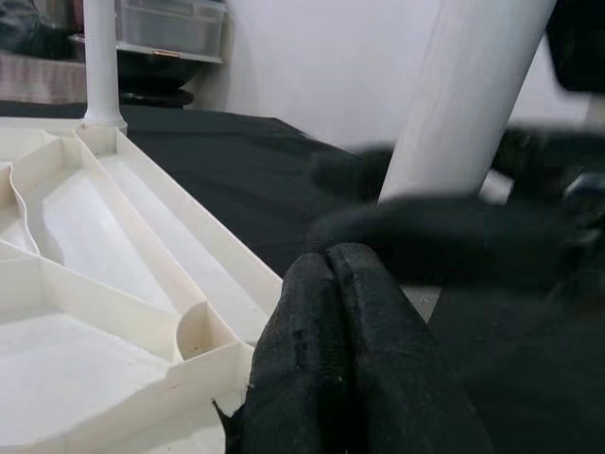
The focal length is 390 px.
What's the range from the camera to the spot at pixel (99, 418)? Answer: 13.9cm
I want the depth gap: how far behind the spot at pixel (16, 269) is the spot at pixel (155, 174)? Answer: 16.6cm
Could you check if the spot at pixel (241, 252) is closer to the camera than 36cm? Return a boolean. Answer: true
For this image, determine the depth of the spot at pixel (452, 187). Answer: 11.7cm
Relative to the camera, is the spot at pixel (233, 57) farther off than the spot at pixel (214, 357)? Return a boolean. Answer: true
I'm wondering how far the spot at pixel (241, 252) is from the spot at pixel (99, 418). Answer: 14.1cm
